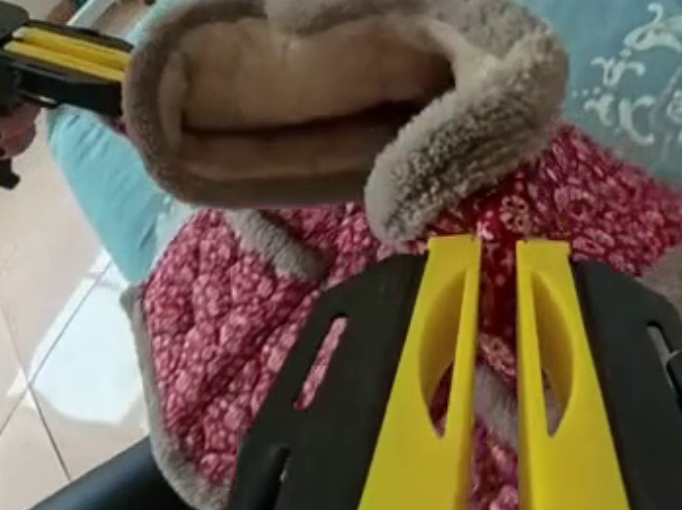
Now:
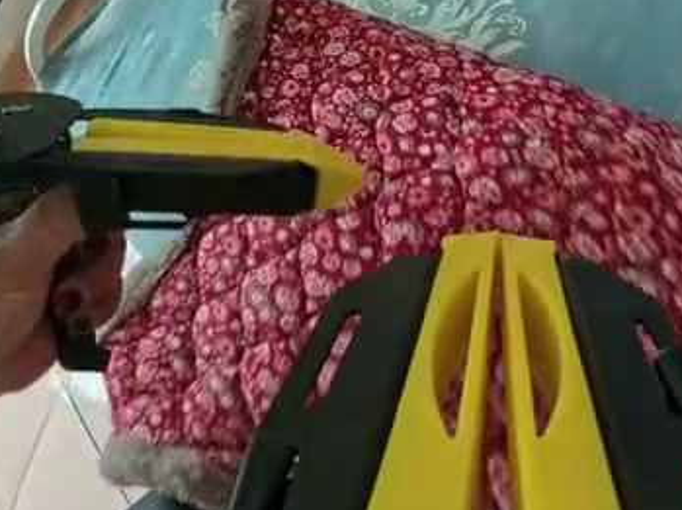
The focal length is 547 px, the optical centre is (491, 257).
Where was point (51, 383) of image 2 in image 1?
[15, 382]
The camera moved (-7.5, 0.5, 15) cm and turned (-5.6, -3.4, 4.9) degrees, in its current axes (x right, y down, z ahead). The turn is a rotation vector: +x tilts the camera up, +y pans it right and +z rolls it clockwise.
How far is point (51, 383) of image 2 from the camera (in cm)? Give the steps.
Match in image 1: (15, 382)
Lens distortion: too large to triangulate
Depth ≈ 152.2 cm
